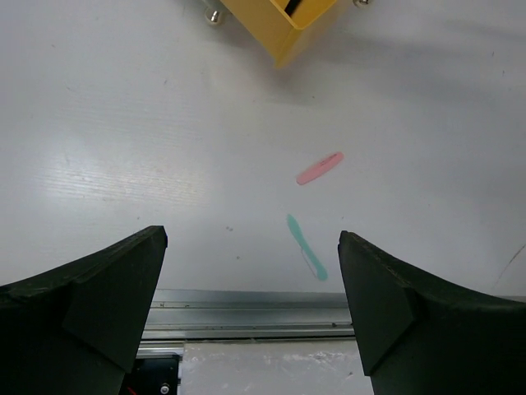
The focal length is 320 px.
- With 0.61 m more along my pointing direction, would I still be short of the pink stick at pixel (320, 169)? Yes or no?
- no
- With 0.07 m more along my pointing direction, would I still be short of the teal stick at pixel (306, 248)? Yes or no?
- yes
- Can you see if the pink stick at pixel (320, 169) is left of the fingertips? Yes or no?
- no
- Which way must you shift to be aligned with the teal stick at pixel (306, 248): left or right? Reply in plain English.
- To line up with the teal stick at pixel (306, 248), the gripper must shift right.
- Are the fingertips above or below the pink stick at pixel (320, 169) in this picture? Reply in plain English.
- The fingertips appear below the pink stick at pixel (320, 169) in the picture.
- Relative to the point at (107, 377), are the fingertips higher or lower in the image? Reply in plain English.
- The fingertips are higher in the image.
